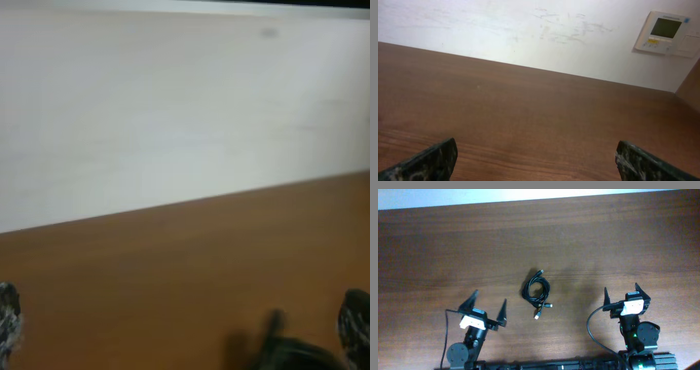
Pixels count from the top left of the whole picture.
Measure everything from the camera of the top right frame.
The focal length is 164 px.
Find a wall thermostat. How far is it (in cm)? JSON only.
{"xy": [664, 32], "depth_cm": 52.7}
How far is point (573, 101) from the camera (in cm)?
47.1
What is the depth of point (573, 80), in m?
0.592
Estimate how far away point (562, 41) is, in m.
0.571
